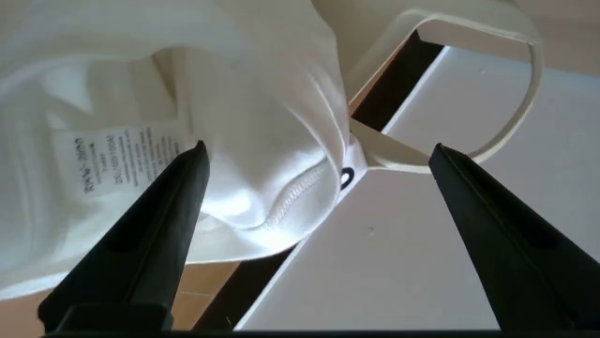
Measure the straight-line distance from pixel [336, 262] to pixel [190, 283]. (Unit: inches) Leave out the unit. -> 13.6
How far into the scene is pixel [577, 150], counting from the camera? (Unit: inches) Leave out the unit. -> 20.0
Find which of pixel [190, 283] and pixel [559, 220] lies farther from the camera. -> pixel [190, 283]
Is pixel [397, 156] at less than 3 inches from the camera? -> No.
